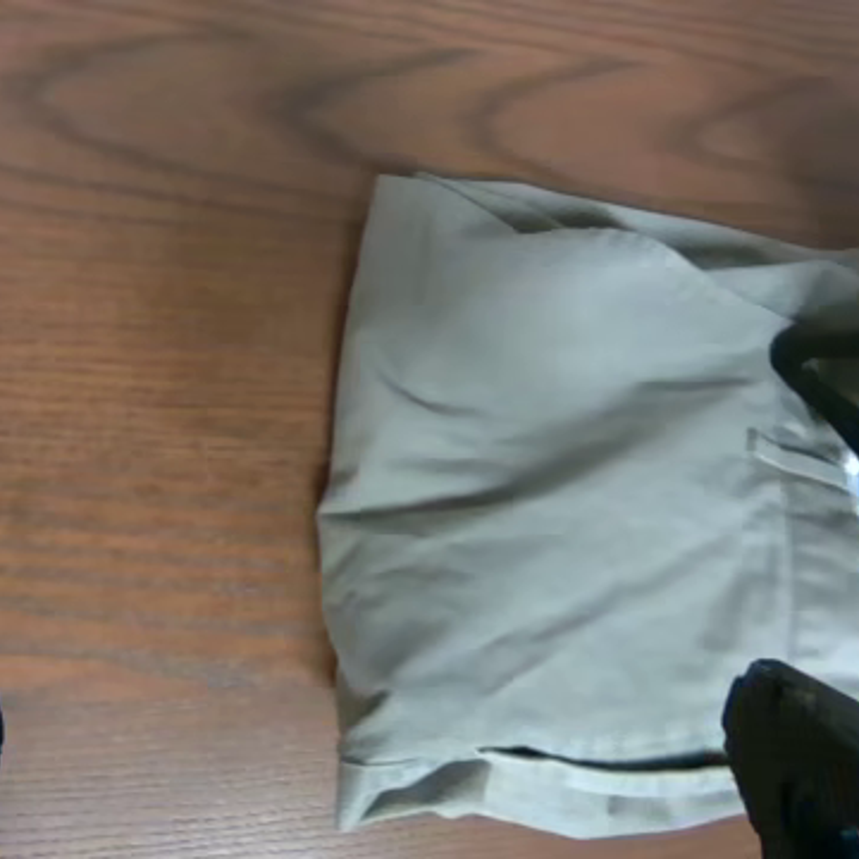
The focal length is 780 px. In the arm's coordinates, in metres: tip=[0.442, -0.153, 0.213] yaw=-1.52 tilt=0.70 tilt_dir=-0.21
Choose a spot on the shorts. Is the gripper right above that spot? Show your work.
Shorts: at (600, 504)
Where the gripper would land: (244, 632)
Offset right in the picture ≈ 0.137 m
Offset up in the picture ≈ 0.050 m
Picture right, in the arm's axes = (cos(yaw), sin(yaw)) = (cos(-1.52), sin(-1.52)) = (0.051, -0.999)
Picture up, in the arm's axes = (-sin(yaw), cos(yaw)) = (0.999, 0.051)
Move = offset right · picture right + offset up · picture up = 0.137 · (0.051, -0.999) + 0.050 · (0.999, 0.051) = (0.057, -0.134) m
Goal = tip + move = (0.442, -0.153) + (0.057, -0.134) = (0.499, -0.287) m
Distance to move = √(0.057² + (-0.134)²) = 0.146 m
Lined up (within 0.02 m)? 0.146 ≥ 0.02, so no
